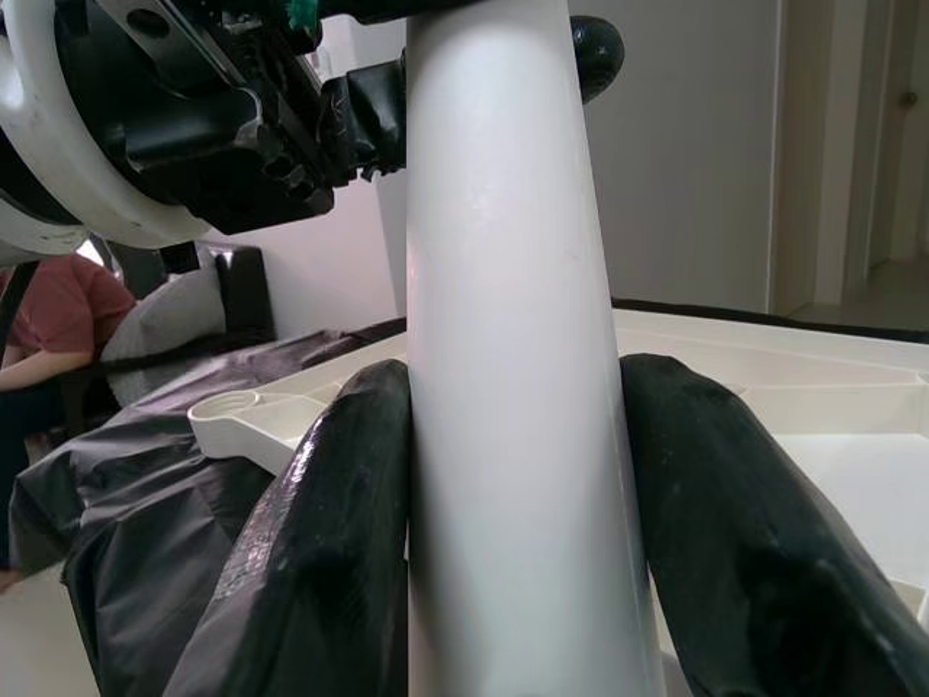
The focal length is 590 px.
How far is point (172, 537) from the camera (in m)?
0.315
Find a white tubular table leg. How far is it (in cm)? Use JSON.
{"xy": [527, 551], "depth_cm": 7.3}
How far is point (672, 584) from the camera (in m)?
0.068
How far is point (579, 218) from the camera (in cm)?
9.0
